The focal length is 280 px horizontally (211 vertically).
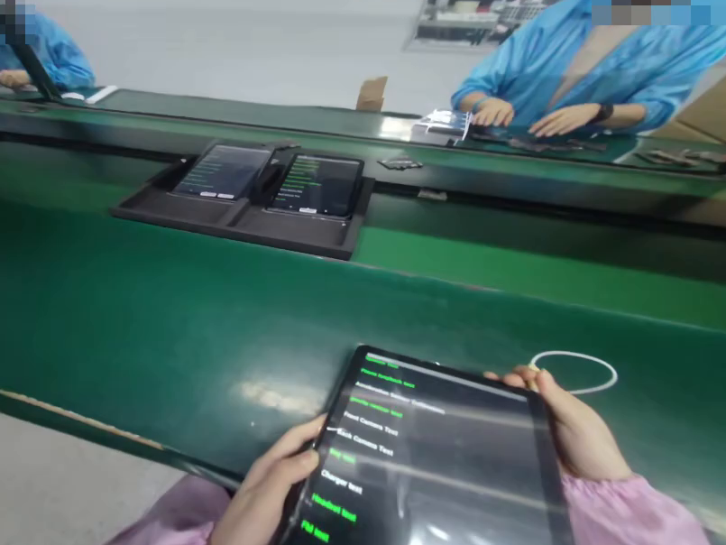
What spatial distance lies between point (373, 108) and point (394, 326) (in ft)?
4.664

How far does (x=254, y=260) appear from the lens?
402 millimetres

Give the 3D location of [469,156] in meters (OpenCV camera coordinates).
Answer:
(0.261, -0.405, 0.855)

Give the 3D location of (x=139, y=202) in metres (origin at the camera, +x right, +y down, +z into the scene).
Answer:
(-0.394, -0.167, 0.419)

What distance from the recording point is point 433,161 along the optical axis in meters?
0.804

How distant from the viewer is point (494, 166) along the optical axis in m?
0.804

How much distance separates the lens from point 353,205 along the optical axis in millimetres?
532

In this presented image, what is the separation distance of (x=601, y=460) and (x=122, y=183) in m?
0.800

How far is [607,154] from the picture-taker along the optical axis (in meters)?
1.002

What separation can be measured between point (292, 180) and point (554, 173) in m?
0.618

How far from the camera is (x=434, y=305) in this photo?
41.8 cm

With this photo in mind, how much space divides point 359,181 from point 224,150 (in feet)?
1.073

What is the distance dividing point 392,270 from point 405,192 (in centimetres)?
30.4

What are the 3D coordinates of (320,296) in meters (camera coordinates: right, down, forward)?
(-0.061, 0.045, 0.396)

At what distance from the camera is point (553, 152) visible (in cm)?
94.0

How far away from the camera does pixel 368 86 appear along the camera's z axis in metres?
1.259

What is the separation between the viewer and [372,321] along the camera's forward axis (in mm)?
388

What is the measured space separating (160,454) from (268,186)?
1.794 feet
